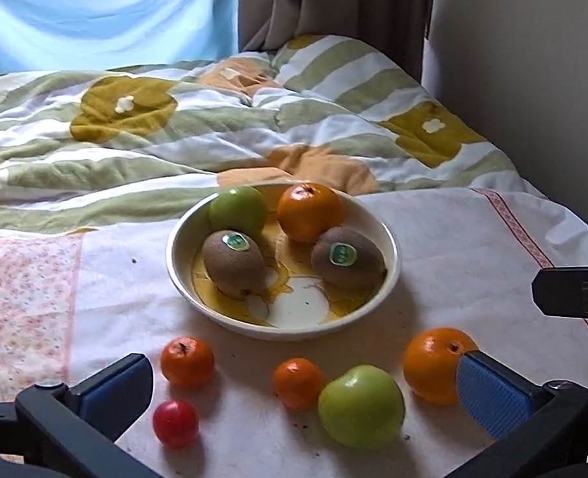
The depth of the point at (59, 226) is 79 cm.
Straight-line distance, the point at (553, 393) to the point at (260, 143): 91 cm.
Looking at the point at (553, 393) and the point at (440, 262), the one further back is the point at (440, 262).
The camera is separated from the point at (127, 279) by 43 cm.
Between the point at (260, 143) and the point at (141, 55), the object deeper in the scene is the point at (141, 55).
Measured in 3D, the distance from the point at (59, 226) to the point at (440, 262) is 65 cm.
